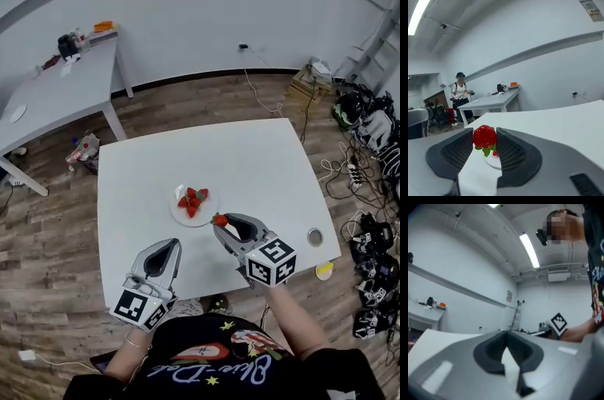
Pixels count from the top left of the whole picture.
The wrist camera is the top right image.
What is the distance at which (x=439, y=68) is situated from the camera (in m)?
2.312

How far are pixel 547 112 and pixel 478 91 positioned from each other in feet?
6.988

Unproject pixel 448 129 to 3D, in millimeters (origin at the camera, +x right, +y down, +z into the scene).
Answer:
(-1698, 1049, 1914)

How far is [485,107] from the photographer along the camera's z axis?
1.105 m

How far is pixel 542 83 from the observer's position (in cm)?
165.4

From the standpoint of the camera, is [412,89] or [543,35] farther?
[412,89]

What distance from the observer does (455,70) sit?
88.10 inches

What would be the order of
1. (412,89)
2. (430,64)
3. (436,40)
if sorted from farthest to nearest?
(412,89), (430,64), (436,40)

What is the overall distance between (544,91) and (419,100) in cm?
773.1

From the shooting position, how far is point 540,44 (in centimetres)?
135.5

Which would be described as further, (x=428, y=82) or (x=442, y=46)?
(x=428, y=82)

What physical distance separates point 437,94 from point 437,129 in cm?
217.6

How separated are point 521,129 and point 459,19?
9.314 ft

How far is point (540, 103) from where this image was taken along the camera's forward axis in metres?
1.799

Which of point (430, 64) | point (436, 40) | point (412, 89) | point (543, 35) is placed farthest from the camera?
point (412, 89)

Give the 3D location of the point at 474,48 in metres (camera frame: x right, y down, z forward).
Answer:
(-0.811, -1.379, 1.786)

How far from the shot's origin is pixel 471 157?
0.231 meters

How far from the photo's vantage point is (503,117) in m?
0.538

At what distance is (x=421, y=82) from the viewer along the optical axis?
368.2 cm

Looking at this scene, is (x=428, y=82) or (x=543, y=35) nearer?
(x=543, y=35)

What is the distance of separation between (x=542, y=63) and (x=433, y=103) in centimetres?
572.9

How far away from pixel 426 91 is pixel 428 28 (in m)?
4.433

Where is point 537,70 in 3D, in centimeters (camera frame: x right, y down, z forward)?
(67.9, -55.3, 161.3)
